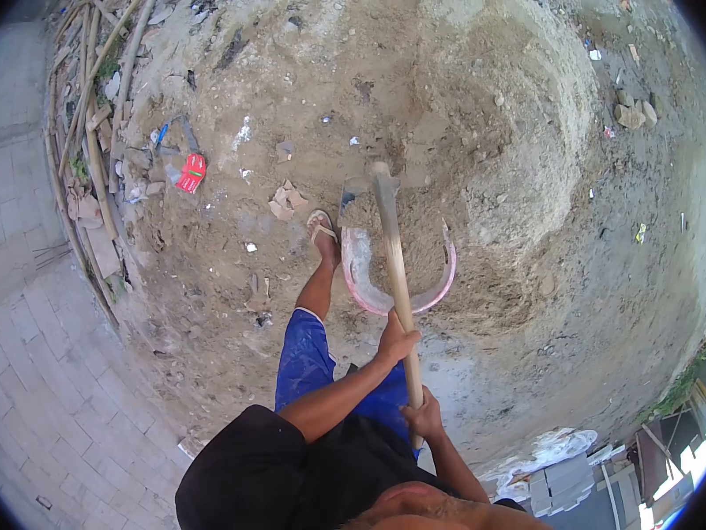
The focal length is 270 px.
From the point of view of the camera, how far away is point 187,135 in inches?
33.63

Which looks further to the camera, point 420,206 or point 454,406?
point 454,406

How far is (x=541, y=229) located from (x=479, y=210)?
0.28 m

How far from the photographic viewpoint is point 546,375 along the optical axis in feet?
4.58

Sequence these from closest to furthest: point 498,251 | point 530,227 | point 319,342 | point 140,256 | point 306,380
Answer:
point 306,380 → point 319,342 → point 530,227 → point 498,251 → point 140,256

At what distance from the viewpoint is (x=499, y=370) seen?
1386 millimetres

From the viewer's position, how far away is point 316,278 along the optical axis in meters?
0.94

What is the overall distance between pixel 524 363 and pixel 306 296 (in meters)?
1.39

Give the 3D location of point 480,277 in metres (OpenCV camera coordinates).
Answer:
(0.584, 0.060, 1.153)

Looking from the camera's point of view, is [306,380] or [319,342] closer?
[306,380]

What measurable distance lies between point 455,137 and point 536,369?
4.951 feet

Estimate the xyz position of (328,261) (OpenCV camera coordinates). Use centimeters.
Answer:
(-9.5, -1.4, 104.4)

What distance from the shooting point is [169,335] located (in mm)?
1366

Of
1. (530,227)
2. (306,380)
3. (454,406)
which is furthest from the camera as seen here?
(454,406)

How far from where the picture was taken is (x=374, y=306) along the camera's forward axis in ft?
3.58

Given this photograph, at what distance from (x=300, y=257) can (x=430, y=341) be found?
2.646 ft

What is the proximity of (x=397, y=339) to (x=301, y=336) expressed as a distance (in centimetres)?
26.8

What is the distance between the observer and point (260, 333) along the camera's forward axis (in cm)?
137.1

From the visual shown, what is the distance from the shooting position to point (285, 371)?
2.083ft

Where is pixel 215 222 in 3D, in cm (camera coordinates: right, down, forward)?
(-59.6, -18.1, 106.3)

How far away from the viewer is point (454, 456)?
437 mm

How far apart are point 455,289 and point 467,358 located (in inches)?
19.93

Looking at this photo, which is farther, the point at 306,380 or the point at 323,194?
the point at 323,194
